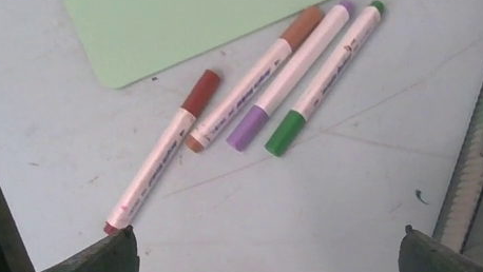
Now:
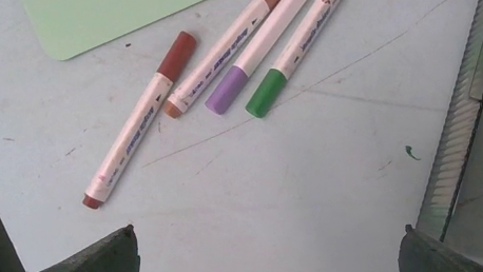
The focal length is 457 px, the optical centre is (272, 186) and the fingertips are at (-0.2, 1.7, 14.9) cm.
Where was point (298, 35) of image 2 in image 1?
[320, 79]
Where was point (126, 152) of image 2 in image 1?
[148, 183]
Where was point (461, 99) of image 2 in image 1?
[473, 150]
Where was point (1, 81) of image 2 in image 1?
[29, 107]
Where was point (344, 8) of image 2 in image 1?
[363, 55]
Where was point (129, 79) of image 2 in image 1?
[154, 112]
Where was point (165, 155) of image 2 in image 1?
[186, 187]
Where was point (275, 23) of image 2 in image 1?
[298, 66]
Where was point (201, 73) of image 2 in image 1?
[224, 110]
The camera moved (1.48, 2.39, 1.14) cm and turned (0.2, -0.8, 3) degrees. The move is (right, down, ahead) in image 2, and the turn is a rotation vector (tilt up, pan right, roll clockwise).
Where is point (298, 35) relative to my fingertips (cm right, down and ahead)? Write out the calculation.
Match in image 1: (320, 79)
Lens distortion: small
With the camera's turn undone = (320, 79) rotated by (-0.2, 0.8, -3) degrees = (321, 78)
Shift in y = 78 - 35 = 43 px
Pixels from centre = 78 - 186 = -108 px
Depth = (focal length * move down - pixels from centre * move ahead) / shift = (457 * 2.39 - (-108) * 1.14) / 43 = (1092.23 - (-123.12)) / 43 = 1215.35 / 43 = 28.3 cm
Right of the camera = (x - centre x) * depth / focal length = (298 - 272) * 28.3 / 457 = 1.6 cm
Down from the camera = (y - centre y) * depth / focal length = (35 - 186) * 28.3 / 457 = -9.4 cm
Offset = (right, down, depth) - fingertips = (1.6, -9.4, 28.3) - (-0.2, 1.7, 14.9) = (1.8, -11.1, 13.4) cm
Between the fingers? no
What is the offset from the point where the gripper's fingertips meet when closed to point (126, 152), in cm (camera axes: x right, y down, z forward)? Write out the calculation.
Match in image 1: (148, 183)
Lens distortion: small
With the camera's turn undone = (148, 183) rotated by (-0.2, 0.8, -3) degrees = (155, 191)
Shift in y = 191 - 152 = 39 px
Pixels from centre = 191 - 186 = 5 px
Depth = (focal length * move down - pixels from centre * move ahead) / shift = (457 * 2.39 - 5 * 1.14) / 39 = (1092.23 - 5.7) / 39 = 1086.53 / 39 = 27.9 cm
Right of the camera = (x - centre x) * depth / focal length = (126 - 272) * 27.9 / 457 = -8.9 cm
Down from the camera = (y - centre y) * depth / focal length = (152 - 186) * 27.9 / 457 = -2.1 cm
Offset = (right, down, depth) - fingertips = (-8.9, -2.1, 27.9) - (-0.2, 1.7, 14.9) = (-8.7, -3.8, 13.0) cm
Between the fingers? no
